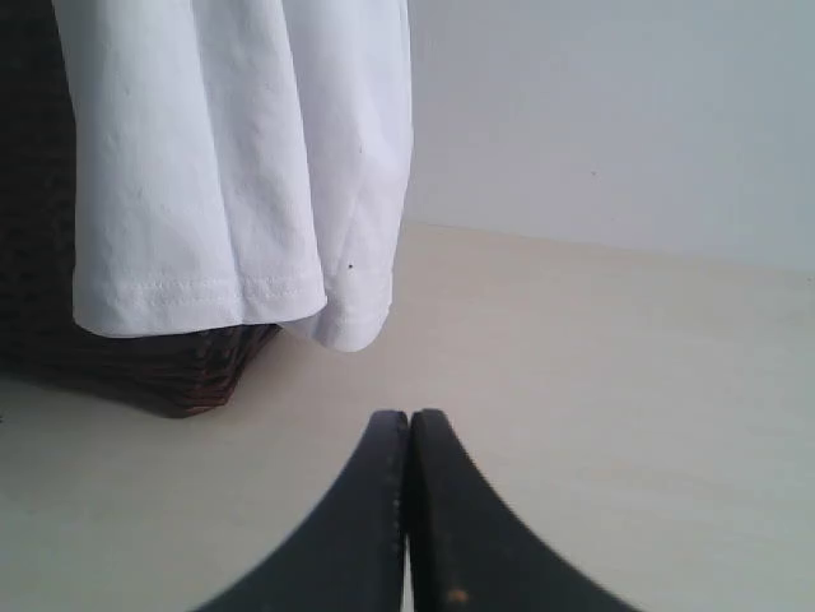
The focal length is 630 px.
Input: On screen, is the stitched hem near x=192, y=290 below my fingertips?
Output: No.
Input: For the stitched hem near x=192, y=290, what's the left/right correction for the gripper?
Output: That's 8.1 centimetres to the left.
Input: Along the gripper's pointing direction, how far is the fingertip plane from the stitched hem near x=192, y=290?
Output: Still 12.9 centimetres.
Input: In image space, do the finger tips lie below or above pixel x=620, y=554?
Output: The finger tips appear above pixel x=620, y=554 in the image.
